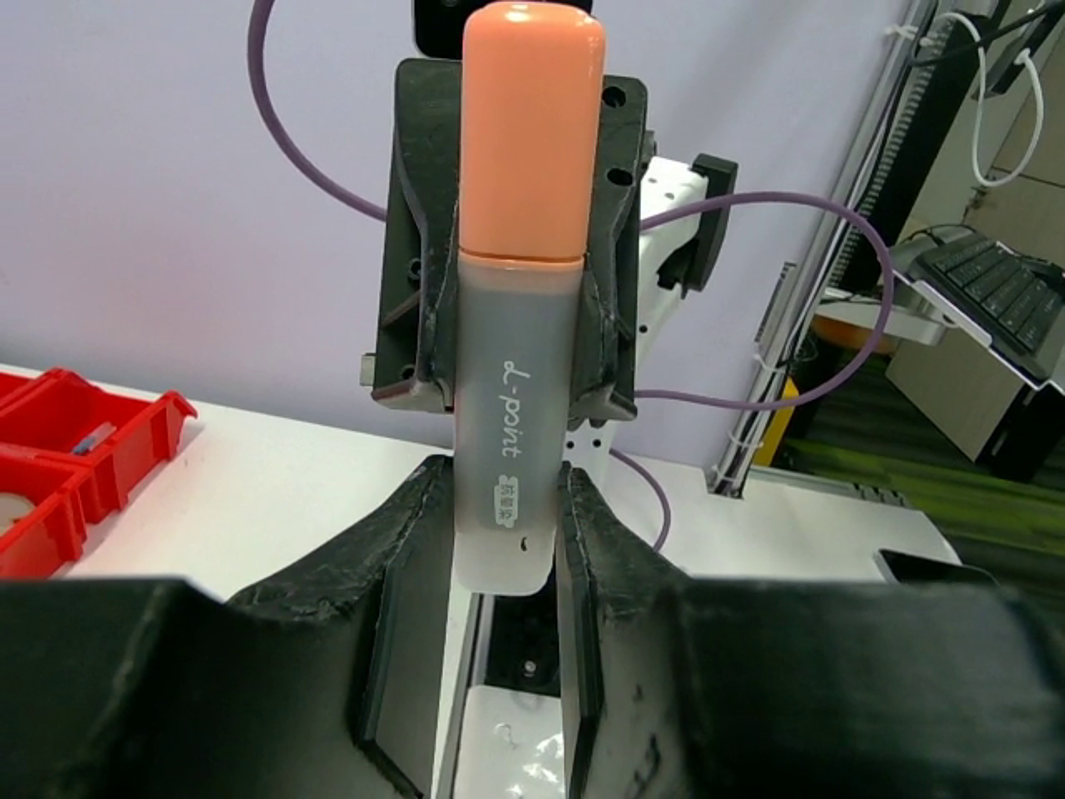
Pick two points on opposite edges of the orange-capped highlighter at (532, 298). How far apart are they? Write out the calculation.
True size ≈ 2.1 cm
Opposite edges: (460, 293), (576, 302)
Apparent size = √((576 − 460)² + (302 − 293)²) = 116 px
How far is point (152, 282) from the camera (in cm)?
78.1
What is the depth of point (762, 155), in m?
0.679
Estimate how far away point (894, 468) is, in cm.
277.1
